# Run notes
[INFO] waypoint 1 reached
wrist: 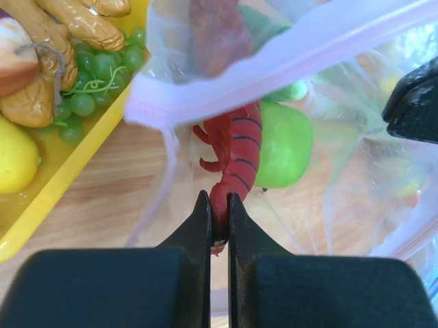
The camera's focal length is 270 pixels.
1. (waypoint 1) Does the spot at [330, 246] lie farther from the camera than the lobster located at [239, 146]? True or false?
True.
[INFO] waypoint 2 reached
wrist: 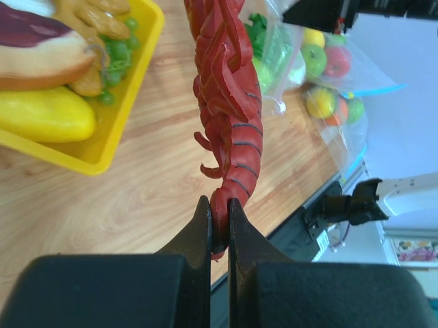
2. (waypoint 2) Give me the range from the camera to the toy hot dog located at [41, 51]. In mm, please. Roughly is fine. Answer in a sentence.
Seen from the camera, the toy hot dog located at [41, 51] lies at a depth of 240mm.
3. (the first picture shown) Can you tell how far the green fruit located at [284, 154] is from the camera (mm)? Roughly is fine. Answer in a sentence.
The green fruit located at [284, 154] appears at a camera distance of 220mm.
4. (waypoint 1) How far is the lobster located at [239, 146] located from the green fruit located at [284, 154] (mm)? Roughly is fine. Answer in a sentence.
The actual distance between the lobster located at [239, 146] and the green fruit located at [284, 154] is close to 72mm.
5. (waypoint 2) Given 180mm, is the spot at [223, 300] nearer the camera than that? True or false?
False.
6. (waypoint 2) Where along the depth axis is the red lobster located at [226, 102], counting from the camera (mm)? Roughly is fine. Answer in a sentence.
Looking through the camera, the red lobster located at [226, 102] is about 163mm away.
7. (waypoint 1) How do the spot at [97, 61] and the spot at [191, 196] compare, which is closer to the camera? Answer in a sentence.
Comparing the spot at [97, 61] with the spot at [191, 196], the nearer to the camera is the spot at [97, 61].
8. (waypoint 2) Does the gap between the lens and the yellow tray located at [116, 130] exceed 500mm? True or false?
False.
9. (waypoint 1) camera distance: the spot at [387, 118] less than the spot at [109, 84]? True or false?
True.
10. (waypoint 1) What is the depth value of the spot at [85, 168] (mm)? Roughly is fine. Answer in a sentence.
The camera sees the spot at [85, 168] at a depth of 240mm.
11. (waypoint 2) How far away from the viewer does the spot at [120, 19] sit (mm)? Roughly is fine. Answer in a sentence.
Relative to the camera, the spot at [120, 19] sits at a depth of 359mm.
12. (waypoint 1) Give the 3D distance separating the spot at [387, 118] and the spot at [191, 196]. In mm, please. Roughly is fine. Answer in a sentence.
A straight line from the spot at [387, 118] to the spot at [191, 196] would be 242mm long.
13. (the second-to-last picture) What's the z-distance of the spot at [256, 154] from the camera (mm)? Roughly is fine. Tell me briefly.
The spot at [256, 154] lies at roughly 165mm from the camera.
